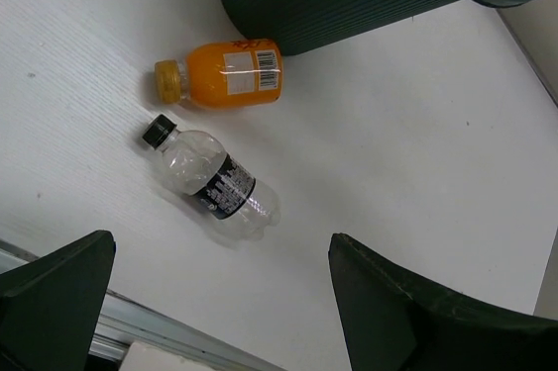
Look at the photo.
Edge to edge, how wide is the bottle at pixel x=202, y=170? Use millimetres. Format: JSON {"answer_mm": 50}
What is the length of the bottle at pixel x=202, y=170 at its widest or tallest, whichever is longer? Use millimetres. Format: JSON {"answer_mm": 148}
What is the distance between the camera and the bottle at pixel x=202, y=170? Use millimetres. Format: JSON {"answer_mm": 357}
